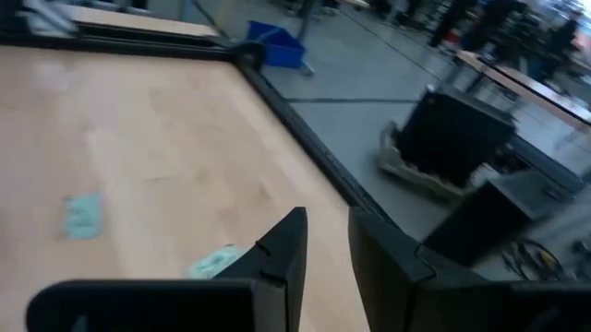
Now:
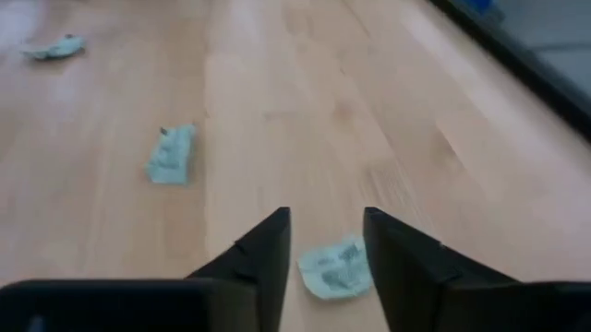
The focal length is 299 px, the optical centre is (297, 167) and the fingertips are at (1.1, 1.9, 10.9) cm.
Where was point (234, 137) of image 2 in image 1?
[128, 198]
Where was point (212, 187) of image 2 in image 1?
[121, 235]
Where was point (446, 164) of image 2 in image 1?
[266, 205]
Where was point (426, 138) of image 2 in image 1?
[254, 190]
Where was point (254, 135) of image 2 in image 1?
[142, 195]
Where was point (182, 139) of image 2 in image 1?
[89, 204]
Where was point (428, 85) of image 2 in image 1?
[253, 153]
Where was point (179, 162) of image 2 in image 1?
[92, 221]
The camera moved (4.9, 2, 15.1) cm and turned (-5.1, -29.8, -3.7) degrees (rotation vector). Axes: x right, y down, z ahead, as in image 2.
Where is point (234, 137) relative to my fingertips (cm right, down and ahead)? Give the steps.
Same point in image 1: (128, 198)
Lens distortion: small
Corrected for the turn = (128, 198) rotated by (5.1, 29.8, 3.7) degrees = (298, 164)
Shift in x = 298 − 234 = 64 px
Pixels from centre = 298 − 297 = 1 px
Depth = (focal length × move right − pixels from centre × move ahead) ÷ shift = (299 × 4.9 − 1 × 15.1) ÷ 64 = (1465.1 − 15.1) ÷ 64 = 1450 ÷ 64 = 22.7 cm
Right of the camera = (x − centre x) × depth ÷ focal length = (234 − 297) × 22.7 ÷ 299 = -4.8 cm
Down from the camera = (y − centre y) × depth ÷ focal length = (137 − 167) × 22.7 ÷ 299 = -2.3 cm
Offset = (right, down, depth) − fingertips = (-4.8, -2.3, 22.7) − (1.1, 1.9, 10.9) = (-5.9, -4.2, 11.8) cm
Is that point where the fingertips would close? no
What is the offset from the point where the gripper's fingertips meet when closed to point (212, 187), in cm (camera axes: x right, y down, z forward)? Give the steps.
Same point in image 1: (121, 235)
Lens distortion: small
Corrected for the turn = (121, 235) rotated by (5.1, 29.8, 3.7) degrees = (292, 194)
Shift in x = 292 − 212 = 80 px
Pixels from centre = 292 − 297 = -5 px
Depth = (focal length × move right − pixels from centre × move ahead) ÷ shift = (299 × 4.9 − (-5) × 15.1) ÷ 80 = (1465.1 − (-75.5)) ÷ 80 = 1540.6 ÷ 80 = 19.3 cm
Right of the camera = (x − centre x) × depth ÷ focal length = (212 − 297) × 19.3 ÷ 299 = -5.5 cm
Down from the camera = (y − centre y) × depth ÷ focal length = (187 − 167) × 19.3 ÷ 299 = 1.3 cm
Offset = (right, down, depth) − fingertips = (-5.5, 1.3, 19.3) − (1.1, 1.9, 10.9) = (-6.6, -0.6, 8.4) cm
Is that point where the fingertips would close? no
